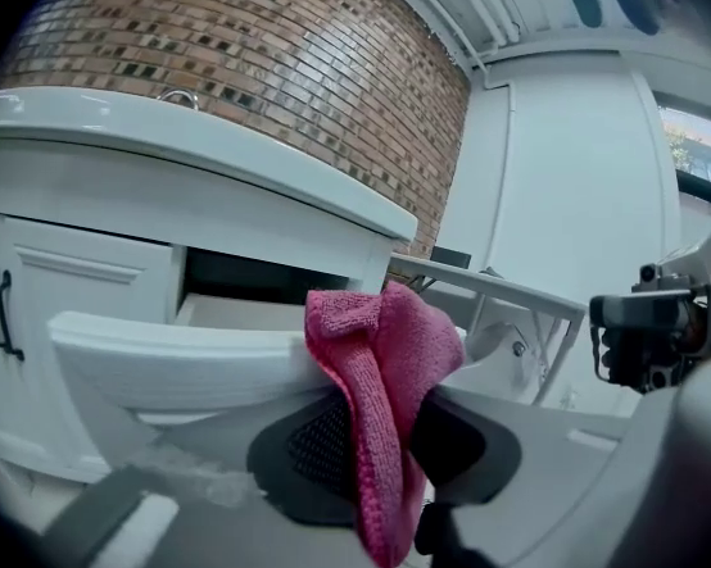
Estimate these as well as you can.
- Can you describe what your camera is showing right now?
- My gripper is holding a cloth in front of a white cabinet with an open drawer, with a brick-patterned wall behind it and another robotic device off to the right.
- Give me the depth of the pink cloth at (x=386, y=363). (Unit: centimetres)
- 8.9cm
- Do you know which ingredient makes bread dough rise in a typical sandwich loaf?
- Yeast
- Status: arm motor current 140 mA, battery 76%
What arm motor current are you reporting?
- My arm motor current is 140 mA.
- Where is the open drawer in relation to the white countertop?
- The open drawer is under the white countertop.
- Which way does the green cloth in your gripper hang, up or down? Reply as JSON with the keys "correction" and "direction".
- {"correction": "The cloth in my gripper is pink, not green.", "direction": "down"}
